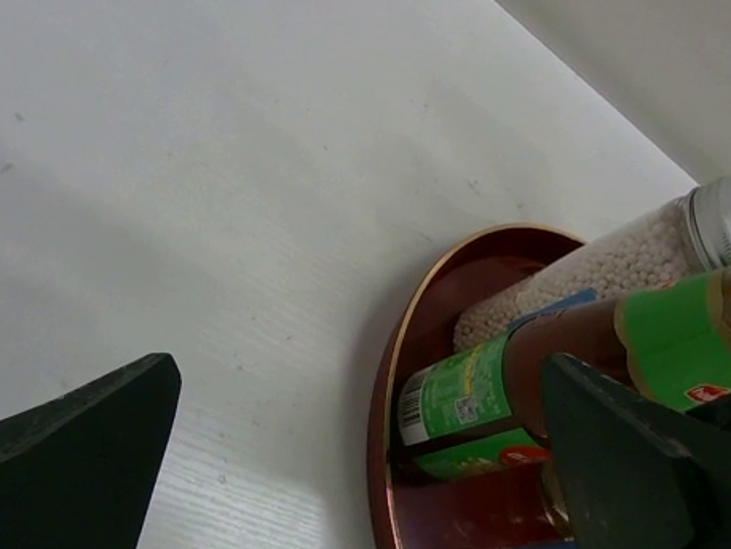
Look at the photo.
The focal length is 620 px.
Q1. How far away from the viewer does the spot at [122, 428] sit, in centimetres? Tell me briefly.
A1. In camera coordinates, the spot at [122, 428] has a depth of 12.1 centimetres.

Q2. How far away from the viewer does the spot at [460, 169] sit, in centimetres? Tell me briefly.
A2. In camera coordinates, the spot at [460, 169] has a depth of 39.9 centimetres.

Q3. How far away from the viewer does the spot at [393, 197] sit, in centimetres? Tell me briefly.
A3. In camera coordinates, the spot at [393, 197] has a depth of 35.4 centimetres.

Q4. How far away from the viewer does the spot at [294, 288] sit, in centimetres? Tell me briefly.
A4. In camera coordinates, the spot at [294, 288] has a depth of 29.1 centimetres.

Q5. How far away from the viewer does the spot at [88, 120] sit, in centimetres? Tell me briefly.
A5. In camera coordinates, the spot at [88, 120] has a depth of 26.6 centimetres.

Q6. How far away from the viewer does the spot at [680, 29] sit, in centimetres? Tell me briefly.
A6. In camera coordinates, the spot at [680, 29] has a depth of 53.7 centimetres.

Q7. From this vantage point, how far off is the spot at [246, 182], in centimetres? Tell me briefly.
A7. In this image, the depth of the spot at [246, 182] is roughly 30.0 centimetres.

